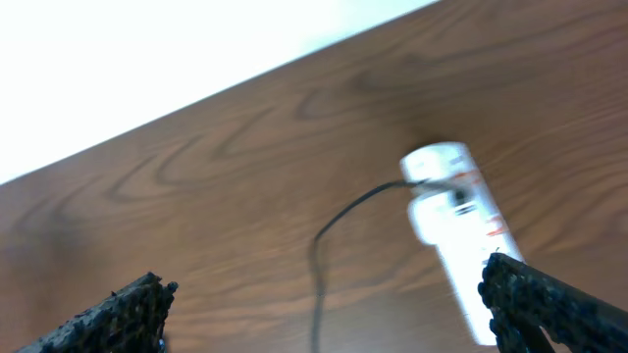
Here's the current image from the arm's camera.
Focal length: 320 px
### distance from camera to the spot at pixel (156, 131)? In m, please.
0.519 m.

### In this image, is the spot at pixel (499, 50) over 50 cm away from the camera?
No.

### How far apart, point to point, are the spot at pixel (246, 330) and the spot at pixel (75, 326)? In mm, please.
361 mm.

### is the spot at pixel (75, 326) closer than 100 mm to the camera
Yes.

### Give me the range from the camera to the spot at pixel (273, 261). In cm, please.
40.3 cm.

